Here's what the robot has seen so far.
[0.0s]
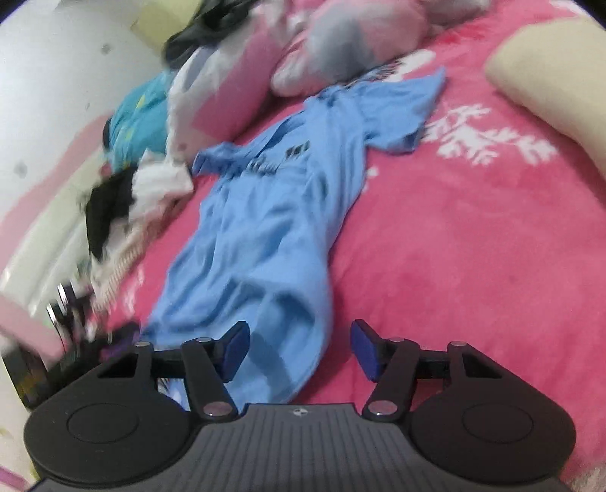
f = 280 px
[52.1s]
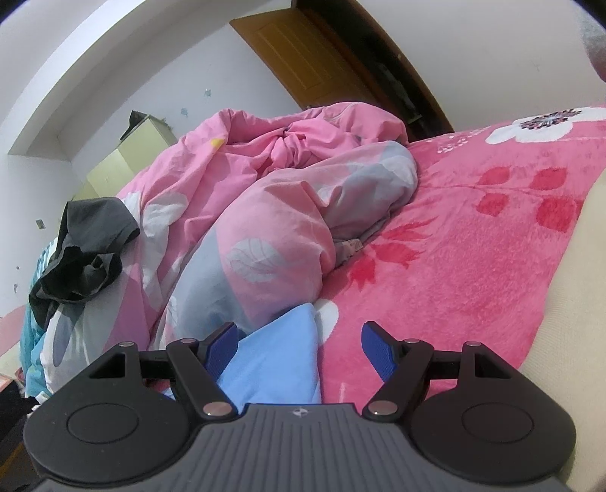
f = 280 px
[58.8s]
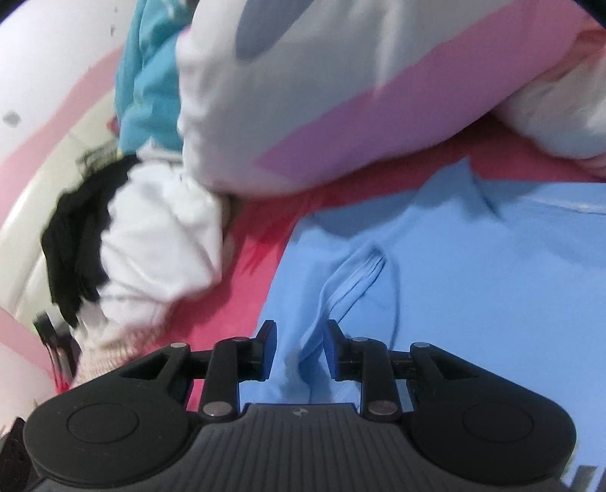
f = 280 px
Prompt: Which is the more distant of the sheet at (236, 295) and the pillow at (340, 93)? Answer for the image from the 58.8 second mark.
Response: I think the sheet.

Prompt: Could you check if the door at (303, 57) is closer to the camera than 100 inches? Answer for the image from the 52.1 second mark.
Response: Yes

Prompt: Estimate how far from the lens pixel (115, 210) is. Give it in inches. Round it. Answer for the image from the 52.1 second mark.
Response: Pixel (115, 210) sits about 15 inches away.

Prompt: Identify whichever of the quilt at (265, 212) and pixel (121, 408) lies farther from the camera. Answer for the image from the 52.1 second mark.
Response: Looks like the quilt at (265, 212).

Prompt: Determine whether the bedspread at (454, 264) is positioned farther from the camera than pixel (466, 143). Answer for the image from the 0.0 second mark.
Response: No

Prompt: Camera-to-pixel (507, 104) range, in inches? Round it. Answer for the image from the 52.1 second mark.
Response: It's 39 inches away.

